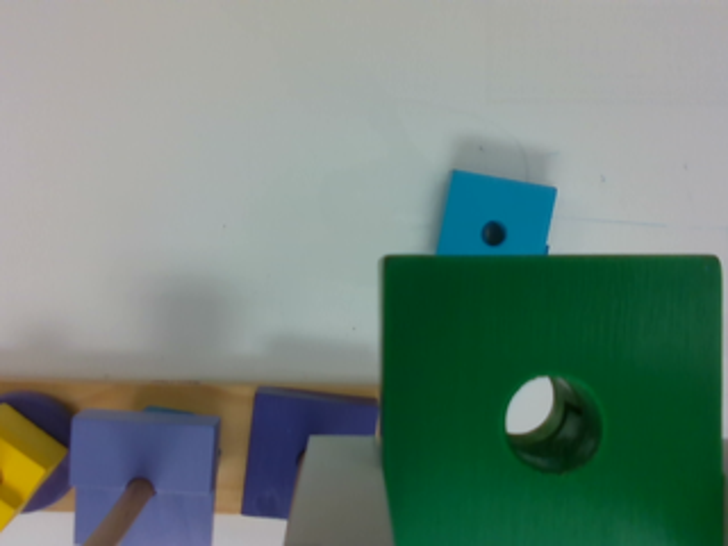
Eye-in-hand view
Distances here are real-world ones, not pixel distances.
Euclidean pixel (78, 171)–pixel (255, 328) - 6 inches
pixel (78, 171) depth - 18 inches
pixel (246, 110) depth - 18 inches
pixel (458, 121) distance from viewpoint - 18 inches
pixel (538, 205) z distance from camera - 17 inches
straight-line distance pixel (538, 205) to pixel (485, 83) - 4 inches
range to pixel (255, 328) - 19 inches
